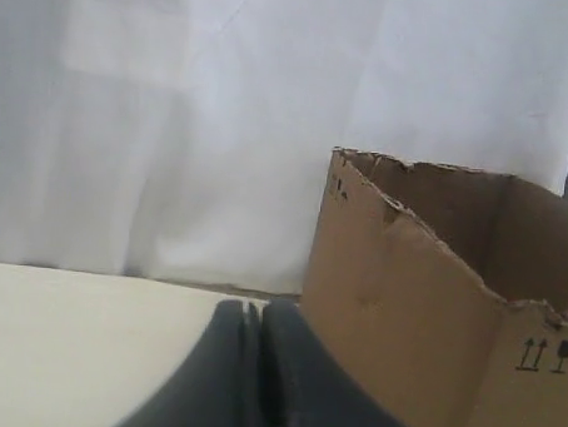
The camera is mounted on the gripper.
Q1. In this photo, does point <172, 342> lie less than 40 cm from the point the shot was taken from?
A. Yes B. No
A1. B. No

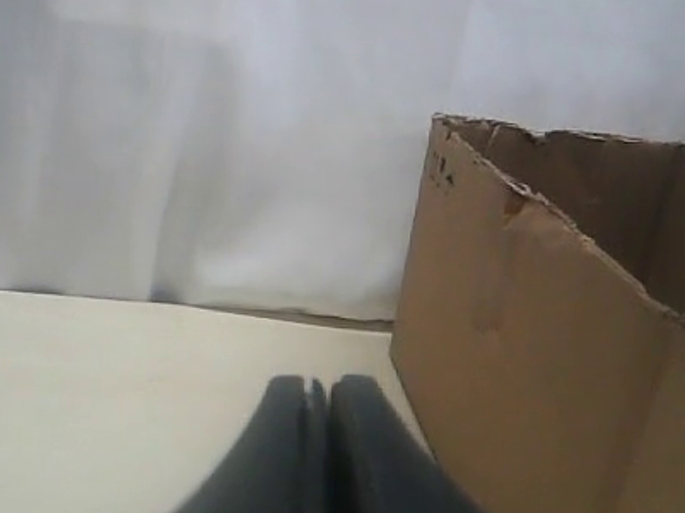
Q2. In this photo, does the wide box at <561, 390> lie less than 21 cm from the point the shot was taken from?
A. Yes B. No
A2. B. No

